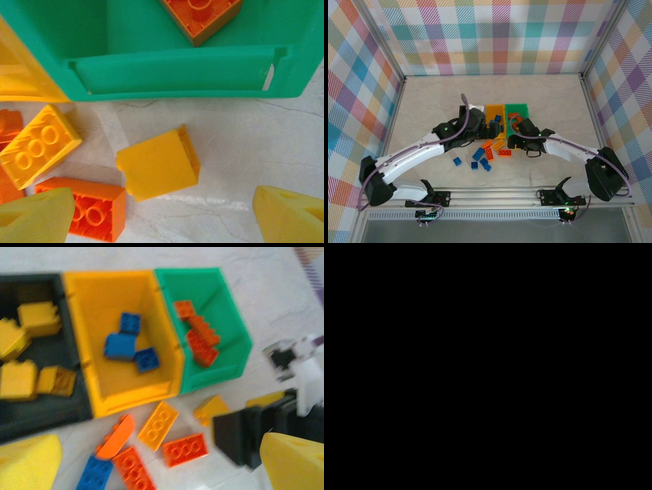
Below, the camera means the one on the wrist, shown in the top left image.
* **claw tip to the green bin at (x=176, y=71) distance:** 0.058 metres
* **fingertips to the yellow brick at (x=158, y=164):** 0.020 metres
